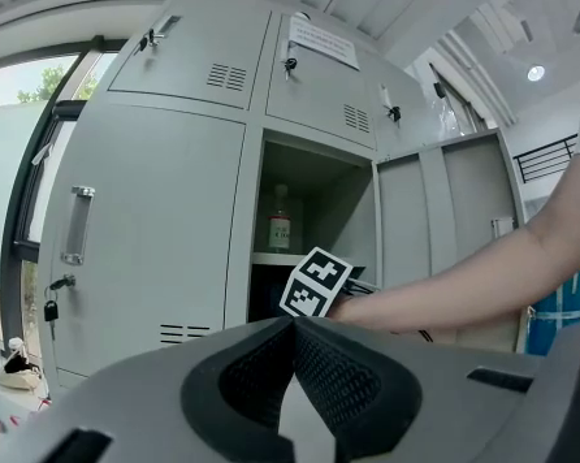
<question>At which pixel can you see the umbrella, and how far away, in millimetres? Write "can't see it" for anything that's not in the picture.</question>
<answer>can't see it</answer>
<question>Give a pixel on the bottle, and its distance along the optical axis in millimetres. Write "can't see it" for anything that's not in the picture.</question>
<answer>(281, 219), 508mm</answer>
